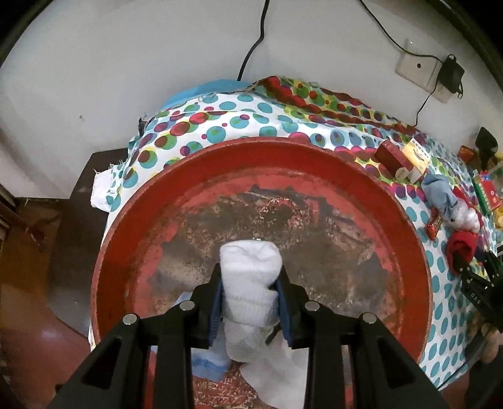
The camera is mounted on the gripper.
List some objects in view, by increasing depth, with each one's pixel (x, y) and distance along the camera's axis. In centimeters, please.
- white cloth: [248, 268], 10.8 cm
- blue cloth: [212, 364], 11.2 cm
- large red round tray: [340, 235], 18.6 cm
- dark red box: [387, 153], 21.8 cm
- blue cloth: [219, 86], 25.6 cm
- polka dot tablecloth: [274, 106], 25.9 cm
- white cloth: [102, 182], 38.6 cm

